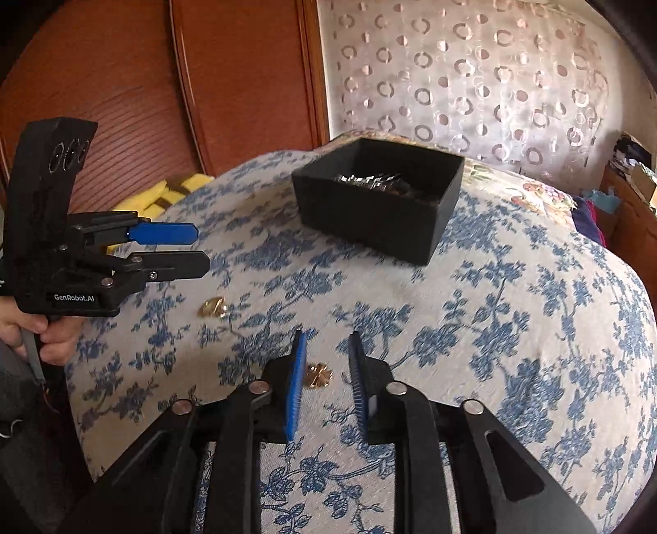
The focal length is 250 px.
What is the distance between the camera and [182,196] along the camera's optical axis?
0.574m

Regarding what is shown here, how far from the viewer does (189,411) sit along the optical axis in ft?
0.202

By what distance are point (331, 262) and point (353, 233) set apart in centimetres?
3.2

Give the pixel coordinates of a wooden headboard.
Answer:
(122, 82)

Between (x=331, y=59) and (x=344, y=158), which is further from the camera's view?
(x=331, y=59)

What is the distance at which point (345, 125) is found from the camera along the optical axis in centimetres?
205.2

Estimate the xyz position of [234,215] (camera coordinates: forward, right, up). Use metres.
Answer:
(0.279, -0.109, 0.073)

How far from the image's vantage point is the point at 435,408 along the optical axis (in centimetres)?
7.1

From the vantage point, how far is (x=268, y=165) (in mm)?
386

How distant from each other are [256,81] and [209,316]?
1111mm

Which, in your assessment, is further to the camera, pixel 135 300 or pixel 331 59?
pixel 331 59

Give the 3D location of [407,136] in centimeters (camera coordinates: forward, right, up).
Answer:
(182.0, 68.0, 118.7)

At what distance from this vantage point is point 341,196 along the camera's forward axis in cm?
19.0

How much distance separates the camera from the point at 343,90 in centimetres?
180.7

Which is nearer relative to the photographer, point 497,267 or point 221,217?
point 497,267

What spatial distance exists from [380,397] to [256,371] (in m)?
0.092

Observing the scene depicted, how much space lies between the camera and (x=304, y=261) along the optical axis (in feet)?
0.682

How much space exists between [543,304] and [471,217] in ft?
0.404
